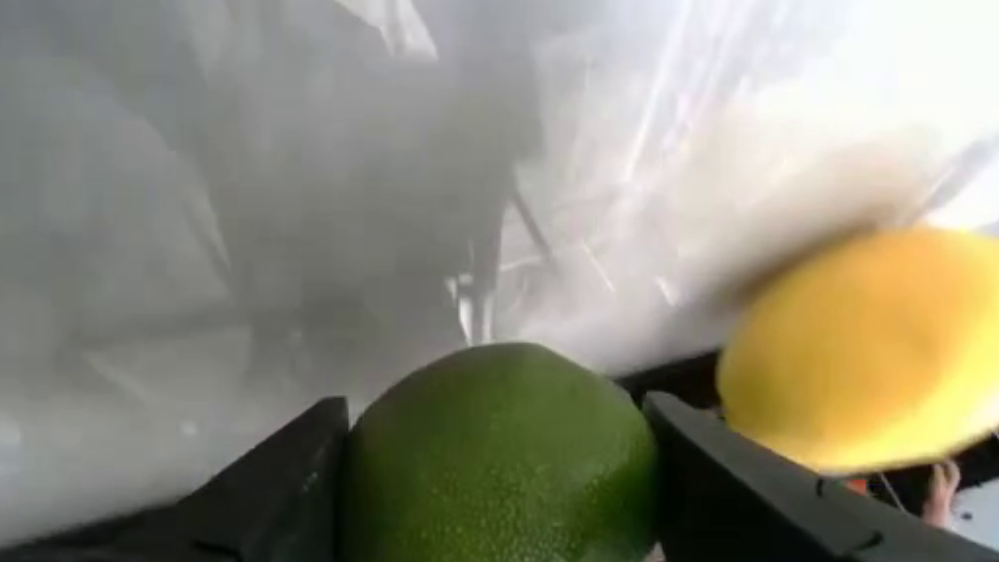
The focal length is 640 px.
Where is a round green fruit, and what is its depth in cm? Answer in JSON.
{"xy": [498, 480], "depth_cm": 8.3}
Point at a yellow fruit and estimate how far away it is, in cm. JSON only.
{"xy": [890, 351], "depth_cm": 14.0}
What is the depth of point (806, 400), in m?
0.151
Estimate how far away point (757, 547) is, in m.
0.073
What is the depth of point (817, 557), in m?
0.062
